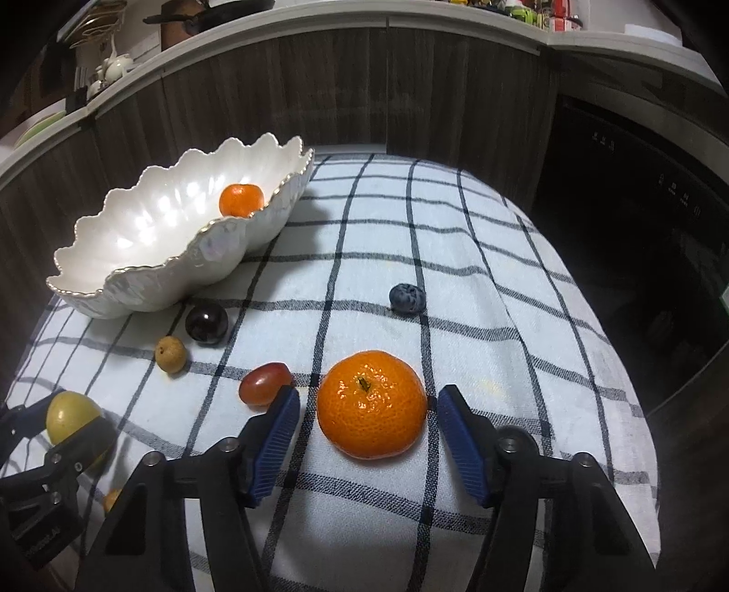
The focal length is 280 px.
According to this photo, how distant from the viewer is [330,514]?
9.6 centimetres

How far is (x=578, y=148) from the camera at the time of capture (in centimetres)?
38.1

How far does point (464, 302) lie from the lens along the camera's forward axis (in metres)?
0.172

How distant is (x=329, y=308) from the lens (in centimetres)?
17.6

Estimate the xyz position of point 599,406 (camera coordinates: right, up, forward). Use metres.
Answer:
(0.130, -0.052, 0.112)

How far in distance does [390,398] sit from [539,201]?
0.727 metres

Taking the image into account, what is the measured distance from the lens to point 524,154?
555 mm

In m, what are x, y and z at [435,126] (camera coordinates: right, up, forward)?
(0.159, 0.441, 0.544)

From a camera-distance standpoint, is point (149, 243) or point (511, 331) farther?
point (149, 243)

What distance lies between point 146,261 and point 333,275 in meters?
0.203

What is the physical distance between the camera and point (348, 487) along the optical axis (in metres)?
0.105

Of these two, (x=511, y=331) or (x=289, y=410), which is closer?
(x=289, y=410)

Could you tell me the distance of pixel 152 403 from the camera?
0.422ft

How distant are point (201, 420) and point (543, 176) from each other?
79.0 centimetres

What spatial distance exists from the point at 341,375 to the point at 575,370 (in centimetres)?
13.4

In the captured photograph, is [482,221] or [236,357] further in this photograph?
[482,221]

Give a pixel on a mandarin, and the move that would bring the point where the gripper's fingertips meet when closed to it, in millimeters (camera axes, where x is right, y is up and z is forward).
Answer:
(372, 405), offset (0, 3, -31)

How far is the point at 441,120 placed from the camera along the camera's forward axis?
1.734 ft

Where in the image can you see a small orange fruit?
(112, 499)
